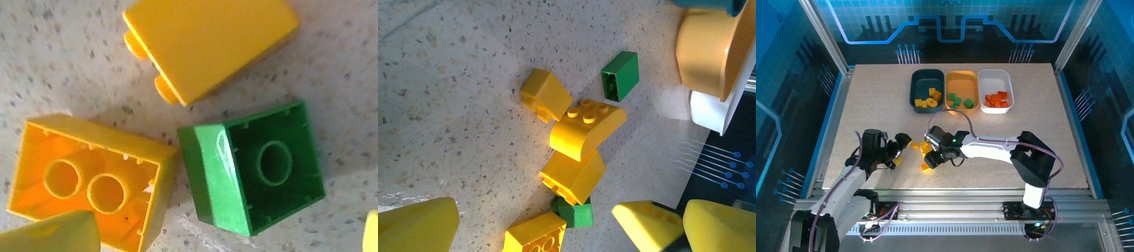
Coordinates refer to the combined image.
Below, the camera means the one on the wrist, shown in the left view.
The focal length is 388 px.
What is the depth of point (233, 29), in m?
0.101
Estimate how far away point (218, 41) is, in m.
0.102
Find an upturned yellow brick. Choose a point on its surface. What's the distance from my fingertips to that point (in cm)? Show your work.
Where the fingertips would meet: at (230, 229), depth: about 9.3 cm
Upturned yellow brick: at (90, 180), depth: about 12.3 cm
Ahead = object depth - fingertip depth = 12.3 - 9.3 = 3.0 cm
Right of the fingertips: about -4.4 cm
Down from the fingertips: about -0.5 cm
Distance = sqrt(ahead^2 + right^2 + down^2) = sqrt(3.0^2 + (-4.4)^2 + (-0.5)^2) = 5.3 cm
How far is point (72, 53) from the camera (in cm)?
14.3
